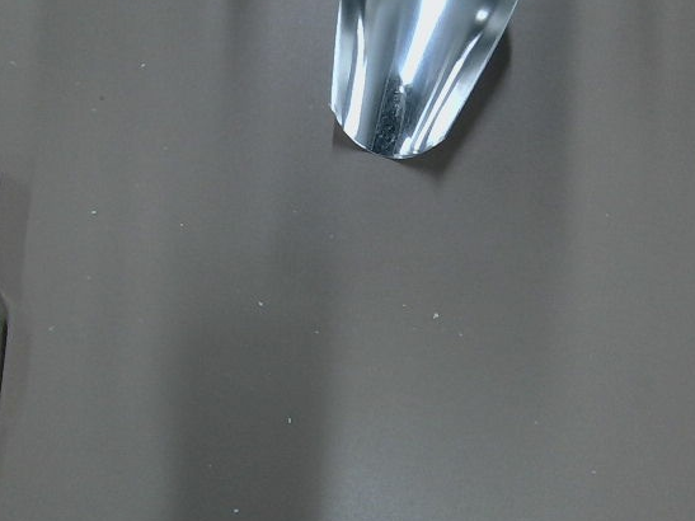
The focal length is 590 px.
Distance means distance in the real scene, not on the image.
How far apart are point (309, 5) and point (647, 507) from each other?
35.1 cm

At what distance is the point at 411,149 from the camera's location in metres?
0.335

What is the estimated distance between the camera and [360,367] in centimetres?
34.3

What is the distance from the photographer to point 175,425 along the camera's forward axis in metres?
0.348

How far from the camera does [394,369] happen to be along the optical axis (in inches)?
13.45

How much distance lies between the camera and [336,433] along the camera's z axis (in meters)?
0.342

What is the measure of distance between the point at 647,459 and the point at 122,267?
1.059ft

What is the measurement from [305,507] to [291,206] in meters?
0.175

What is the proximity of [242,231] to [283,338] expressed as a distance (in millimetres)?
69

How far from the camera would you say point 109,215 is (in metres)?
0.359

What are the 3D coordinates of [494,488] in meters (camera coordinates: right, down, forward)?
(0.083, 0.128, 0.334)

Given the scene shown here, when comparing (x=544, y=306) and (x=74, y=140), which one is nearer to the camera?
(x=544, y=306)

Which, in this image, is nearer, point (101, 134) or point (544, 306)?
point (544, 306)

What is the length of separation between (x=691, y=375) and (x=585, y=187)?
4.74 inches

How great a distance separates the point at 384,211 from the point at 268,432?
0.480 ft

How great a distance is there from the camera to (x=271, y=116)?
35.6 centimetres

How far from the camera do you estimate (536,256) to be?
1.116ft

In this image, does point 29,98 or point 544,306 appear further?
point 29,98

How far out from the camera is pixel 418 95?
1.086 ft

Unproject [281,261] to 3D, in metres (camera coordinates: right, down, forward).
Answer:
(-0.039, 0.000, 0.350)

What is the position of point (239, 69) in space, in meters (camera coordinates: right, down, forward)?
(-0.067, -0.118, 0.360)
